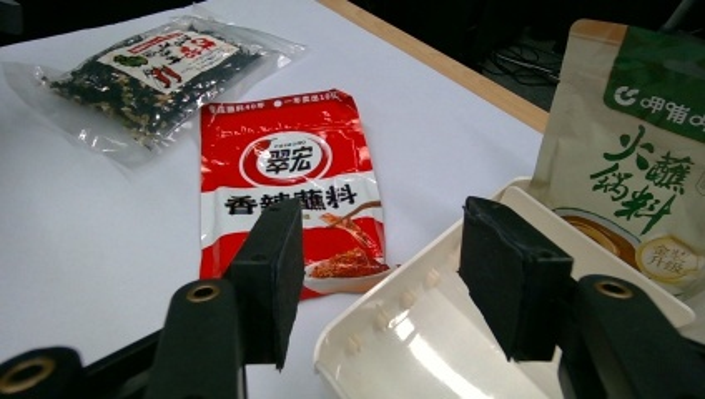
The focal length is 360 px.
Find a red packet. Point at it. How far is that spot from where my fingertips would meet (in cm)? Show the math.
Where the fingertips would meet: pixel (380, 220), depth ≈ 11.2 cm
Red packet: pixel (290, 182), depth ≈ 32.9 cm
Ahead = object depth - fingertip depth = 32.9 - 11.2 = 21.7 cm
Right of the fingertips ≈ -6.5 cm
Down from the fingertips ≈ -2.2 cm
Total distance = sqrt(ahead^2 + right^2 + down^2) = sqrt(21.7^2 + (-6.5)^2 + (-2.2)^2) = 22.8 cm
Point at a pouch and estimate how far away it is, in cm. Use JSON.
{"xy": [631, 157], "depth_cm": 22.0}
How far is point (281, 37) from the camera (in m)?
0.506
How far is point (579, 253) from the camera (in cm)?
24.0
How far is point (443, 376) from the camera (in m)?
0.234
